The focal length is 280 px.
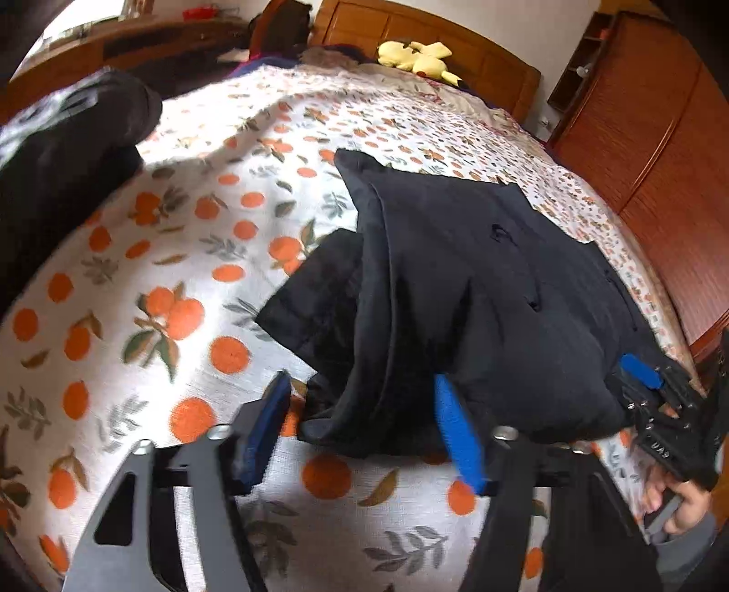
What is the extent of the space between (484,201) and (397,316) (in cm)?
21.6

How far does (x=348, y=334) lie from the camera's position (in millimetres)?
113

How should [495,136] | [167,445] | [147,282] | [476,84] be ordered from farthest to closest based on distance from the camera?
[476,84]
[495,136]
[147,282]
[167,445]

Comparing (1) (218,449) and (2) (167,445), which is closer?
(1) (218,449)

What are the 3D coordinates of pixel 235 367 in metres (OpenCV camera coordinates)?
(-0.061, 0.029, 0.123)

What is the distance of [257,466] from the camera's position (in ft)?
0.213

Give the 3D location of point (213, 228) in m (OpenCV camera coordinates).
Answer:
(-0.111, -0.058, 0.183)

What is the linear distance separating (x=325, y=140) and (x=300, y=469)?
0.366m

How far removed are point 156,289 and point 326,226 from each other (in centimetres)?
14.0

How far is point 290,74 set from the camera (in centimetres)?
67.9

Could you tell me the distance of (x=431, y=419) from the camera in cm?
11.1

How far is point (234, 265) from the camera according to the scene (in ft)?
0.554

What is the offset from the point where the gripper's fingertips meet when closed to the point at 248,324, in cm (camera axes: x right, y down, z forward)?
(-6.1, -2.5, 1.1)

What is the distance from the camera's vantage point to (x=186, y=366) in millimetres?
112

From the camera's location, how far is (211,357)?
4.74 inches

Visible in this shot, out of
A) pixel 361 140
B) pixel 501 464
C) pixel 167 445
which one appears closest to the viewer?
pixel 501 464

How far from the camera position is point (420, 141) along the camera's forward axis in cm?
45.0

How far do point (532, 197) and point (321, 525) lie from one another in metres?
0.630

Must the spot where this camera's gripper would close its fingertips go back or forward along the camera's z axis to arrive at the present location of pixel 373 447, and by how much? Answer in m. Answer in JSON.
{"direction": "back", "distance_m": 0.022}

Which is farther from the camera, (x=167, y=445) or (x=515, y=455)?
(x=167, y=445)

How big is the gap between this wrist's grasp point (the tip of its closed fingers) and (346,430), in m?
0.034

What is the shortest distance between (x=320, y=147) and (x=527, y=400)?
337mm

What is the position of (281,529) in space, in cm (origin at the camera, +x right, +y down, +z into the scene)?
(-3.1, 8.6, 7.9)

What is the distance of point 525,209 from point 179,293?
1.134 feet

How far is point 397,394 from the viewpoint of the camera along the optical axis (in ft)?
0.340

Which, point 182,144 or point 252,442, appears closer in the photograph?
point 252,442

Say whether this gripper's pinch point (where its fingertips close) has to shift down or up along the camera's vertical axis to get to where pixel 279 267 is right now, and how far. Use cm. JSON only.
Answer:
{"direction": "up", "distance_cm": 6.1}
